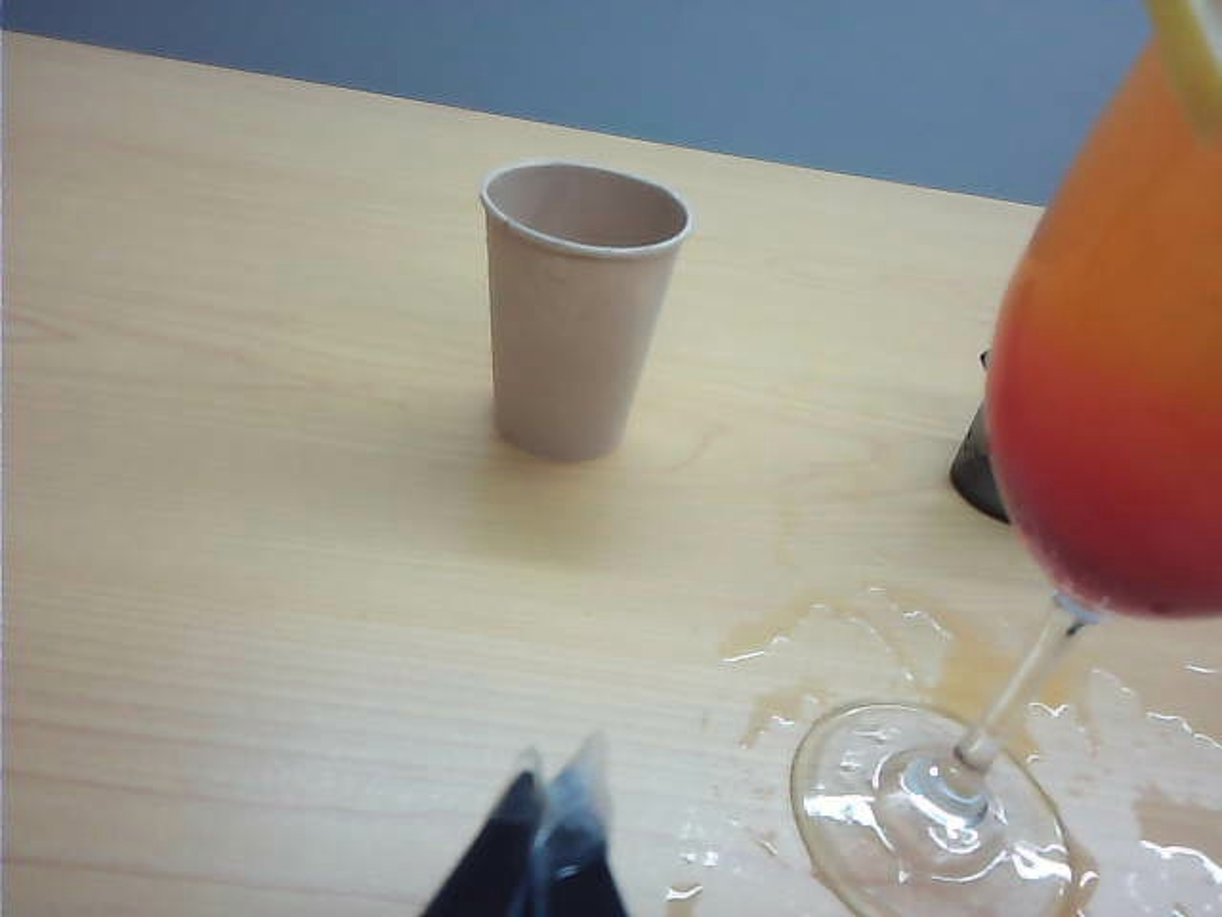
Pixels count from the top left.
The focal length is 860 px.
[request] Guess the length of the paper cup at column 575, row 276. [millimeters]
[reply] 111 millimeters, roughly.
